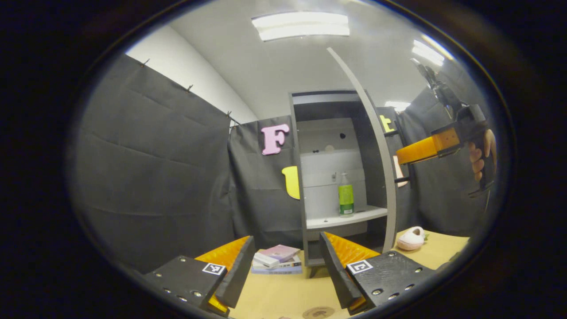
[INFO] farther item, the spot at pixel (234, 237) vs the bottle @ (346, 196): The spot at pixel (234, 237).
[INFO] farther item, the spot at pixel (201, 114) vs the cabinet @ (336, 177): The spot at pixel (201, 114).
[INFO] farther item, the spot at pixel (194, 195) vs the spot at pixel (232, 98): The spot at pixel (232, 98).
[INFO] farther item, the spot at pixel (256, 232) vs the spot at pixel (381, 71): The spot at pixel (381, 71).
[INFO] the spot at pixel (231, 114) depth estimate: 160.8 cm.
